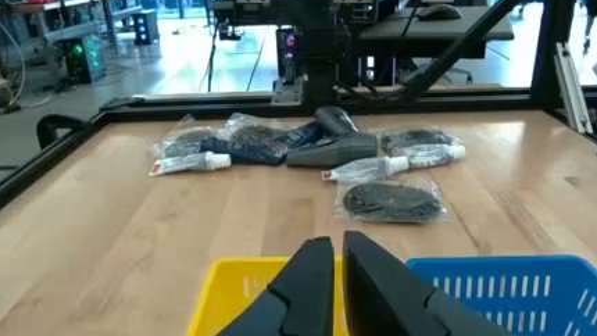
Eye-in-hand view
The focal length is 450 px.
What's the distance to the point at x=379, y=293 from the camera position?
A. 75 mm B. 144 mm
A. 75 mm
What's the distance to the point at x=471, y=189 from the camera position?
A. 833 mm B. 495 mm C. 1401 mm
B. 495 mm
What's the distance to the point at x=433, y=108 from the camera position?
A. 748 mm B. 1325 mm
A. 748 mm
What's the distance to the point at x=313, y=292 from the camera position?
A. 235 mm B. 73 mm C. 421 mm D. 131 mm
B. 73 mm
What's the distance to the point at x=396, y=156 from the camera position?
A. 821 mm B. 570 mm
B. 570 mm
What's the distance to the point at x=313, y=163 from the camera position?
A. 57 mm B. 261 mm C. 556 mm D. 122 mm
C. 556 mm
